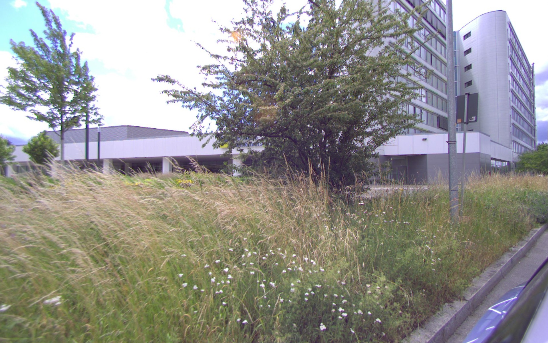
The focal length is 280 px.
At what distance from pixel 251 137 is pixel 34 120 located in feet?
26.5

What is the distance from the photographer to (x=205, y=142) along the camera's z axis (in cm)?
912

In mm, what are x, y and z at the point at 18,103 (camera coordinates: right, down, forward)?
(-9065, -2236, 10208)

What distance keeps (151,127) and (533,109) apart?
314ft

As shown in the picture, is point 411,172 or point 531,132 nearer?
point 411,172

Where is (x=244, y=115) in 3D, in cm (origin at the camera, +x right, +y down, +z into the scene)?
(-67, -129, 722)

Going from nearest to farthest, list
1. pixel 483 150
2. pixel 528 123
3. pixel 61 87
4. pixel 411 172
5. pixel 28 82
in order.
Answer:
pixel 28 82 → pixel 61 87 → pixel 483 150 → pixel 411 172 → pixel 528 123

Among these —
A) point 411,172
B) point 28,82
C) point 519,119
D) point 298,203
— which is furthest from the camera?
point 519,119

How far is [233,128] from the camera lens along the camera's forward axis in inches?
301

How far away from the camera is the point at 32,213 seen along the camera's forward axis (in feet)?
8.54

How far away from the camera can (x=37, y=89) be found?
10.4 metres

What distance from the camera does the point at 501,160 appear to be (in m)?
45.1

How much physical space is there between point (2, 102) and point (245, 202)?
10770 mm

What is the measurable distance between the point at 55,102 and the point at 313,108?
910 centimetres

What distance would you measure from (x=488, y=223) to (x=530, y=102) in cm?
9376

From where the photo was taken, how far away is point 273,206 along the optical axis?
6018mm

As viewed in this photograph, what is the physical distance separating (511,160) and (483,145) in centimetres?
2787

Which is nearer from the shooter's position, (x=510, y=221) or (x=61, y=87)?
(x=510, y=221)

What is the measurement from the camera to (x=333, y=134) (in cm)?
807

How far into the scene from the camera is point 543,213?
7.37 metres

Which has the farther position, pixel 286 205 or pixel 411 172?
pixel 411 172

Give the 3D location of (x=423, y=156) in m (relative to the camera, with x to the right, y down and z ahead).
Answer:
(18.43, -1.34, 34.19)

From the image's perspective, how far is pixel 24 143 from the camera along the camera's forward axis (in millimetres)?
30905
